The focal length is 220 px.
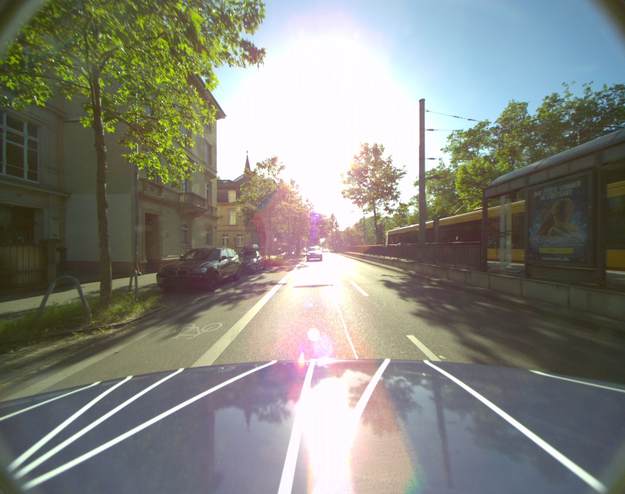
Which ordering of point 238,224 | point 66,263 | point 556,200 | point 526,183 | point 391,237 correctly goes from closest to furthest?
point 556,200 < point 526,183 < point 66,263 < point 391,237 < point 238,224

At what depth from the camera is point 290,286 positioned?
950 centimetres

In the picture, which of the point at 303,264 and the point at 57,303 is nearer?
the point at 57,303

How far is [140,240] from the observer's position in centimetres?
1220

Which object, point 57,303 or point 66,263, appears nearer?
point 57,303

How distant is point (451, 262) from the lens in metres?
8.47

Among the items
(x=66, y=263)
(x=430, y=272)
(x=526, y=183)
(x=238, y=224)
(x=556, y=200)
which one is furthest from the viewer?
(x=238, y=224)

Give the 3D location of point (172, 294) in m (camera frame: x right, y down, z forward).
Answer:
(-5.25, 1.68, 8.17)

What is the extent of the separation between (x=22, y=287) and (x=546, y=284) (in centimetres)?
1522

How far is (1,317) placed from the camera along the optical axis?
17.3ft

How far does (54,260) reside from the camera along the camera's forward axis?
8213 mm

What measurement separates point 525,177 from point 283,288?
26.8ft

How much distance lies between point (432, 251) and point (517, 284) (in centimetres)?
443

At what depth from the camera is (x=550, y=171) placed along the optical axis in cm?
482

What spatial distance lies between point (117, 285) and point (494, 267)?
1516 centimetres

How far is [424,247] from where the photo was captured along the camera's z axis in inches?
413

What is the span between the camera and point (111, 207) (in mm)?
11525

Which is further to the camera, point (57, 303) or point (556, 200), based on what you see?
point (57, 303)

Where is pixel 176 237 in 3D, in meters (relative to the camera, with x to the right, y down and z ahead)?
(-9.56, -0.83, 15.24)

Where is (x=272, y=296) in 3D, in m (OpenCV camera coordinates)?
(-1.45, 1.64, 7.62)

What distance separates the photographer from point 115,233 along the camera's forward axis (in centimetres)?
1153

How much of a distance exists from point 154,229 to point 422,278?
50.3 feet

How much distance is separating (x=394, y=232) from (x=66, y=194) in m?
26.1
